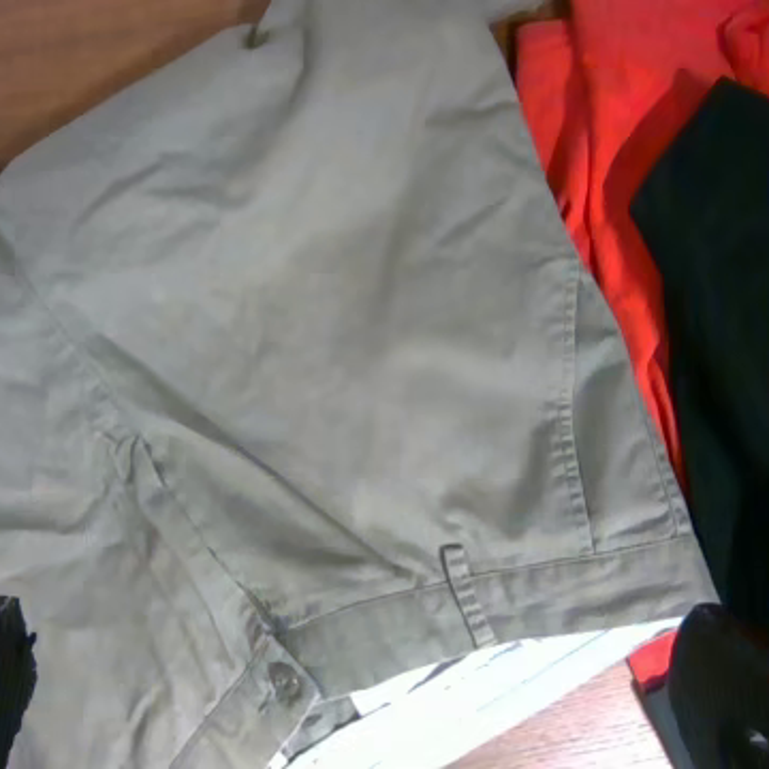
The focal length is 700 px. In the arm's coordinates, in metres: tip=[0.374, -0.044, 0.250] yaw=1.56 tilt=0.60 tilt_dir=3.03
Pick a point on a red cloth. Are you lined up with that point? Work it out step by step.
Red cloth: at (620, 67)
Where the gripper would land if it went straight down: (316, 538)
Error right in the image ≈ 0.165 m
Error up in the image ≈ 0.258 m
Image right, in the arm's axes = (cos(yaw), sin(yaw)) = (cos(1.56), sin(1.56)) = (0.011, 1.000)
Image up, in the arm's axes = (-sin(yaw), cos(yaw)) = (-1.000, 0.011)
Move = error right × image right + error up × image up = 0.165 × (0.011, 1.000) + 0.258 × (-1.000, 0.011) = (-0.256, 0.168) m
New position = tip + move = (0.374, -0.044) + (-0.256, 0.168) = (0.118, 0.124) m
Distance to move = √((-0.256)² + 0.168²) = 0.306 m
Lined up (within 0.02 m)? 0.306 ≥ 0.02, so no
